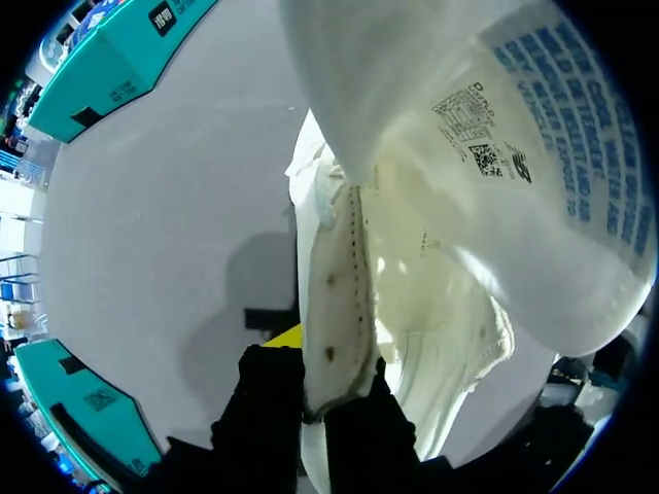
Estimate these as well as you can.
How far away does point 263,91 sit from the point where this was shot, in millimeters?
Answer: 164 millimeters
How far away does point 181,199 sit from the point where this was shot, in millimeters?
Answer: 156 millimeters
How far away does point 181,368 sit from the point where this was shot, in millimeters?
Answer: 147 millimeters
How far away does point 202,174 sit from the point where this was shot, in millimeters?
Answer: 158 millimeters
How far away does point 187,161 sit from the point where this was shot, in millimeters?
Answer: 159 millimeters
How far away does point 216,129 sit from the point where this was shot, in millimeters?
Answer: 161 millimeters
